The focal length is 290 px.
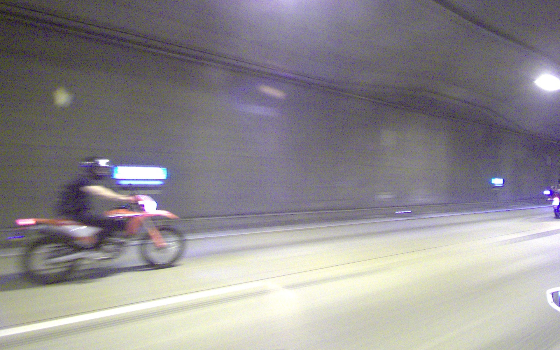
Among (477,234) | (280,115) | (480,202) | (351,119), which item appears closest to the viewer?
(477,234)

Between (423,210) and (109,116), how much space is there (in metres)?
12.7

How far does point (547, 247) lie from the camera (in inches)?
260

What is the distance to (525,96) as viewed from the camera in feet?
51.0

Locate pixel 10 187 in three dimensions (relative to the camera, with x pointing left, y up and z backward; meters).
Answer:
(6.23, -0.24, -6.60)

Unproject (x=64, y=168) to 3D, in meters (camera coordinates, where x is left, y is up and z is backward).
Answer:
(5.36, 0.20, -7.05)

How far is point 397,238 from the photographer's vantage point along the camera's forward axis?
7221 millimetres

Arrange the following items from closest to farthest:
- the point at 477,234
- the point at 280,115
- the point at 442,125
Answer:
the point at 477,234 → the point at 280,115 → the point at 442,125

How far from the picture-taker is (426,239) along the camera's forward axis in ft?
23.7

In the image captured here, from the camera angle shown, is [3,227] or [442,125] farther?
[442,125]

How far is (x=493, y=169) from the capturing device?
18.8 metres

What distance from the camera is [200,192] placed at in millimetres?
8816

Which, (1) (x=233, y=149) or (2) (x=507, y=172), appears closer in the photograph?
(1) (x=233, y=149)

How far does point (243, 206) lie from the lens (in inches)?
378

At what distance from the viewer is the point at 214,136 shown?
8996 mm

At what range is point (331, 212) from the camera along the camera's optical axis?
11.1m

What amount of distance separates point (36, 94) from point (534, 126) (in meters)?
26.7

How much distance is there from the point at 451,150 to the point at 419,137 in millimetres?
2941

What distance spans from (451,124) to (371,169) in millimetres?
6864

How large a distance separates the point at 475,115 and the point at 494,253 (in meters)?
14.2

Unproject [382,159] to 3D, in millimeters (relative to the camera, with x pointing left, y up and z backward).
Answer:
(-4562, 776, -13081)

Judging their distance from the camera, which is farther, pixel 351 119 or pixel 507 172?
pixel 507 172

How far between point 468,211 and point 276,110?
10.3 metres
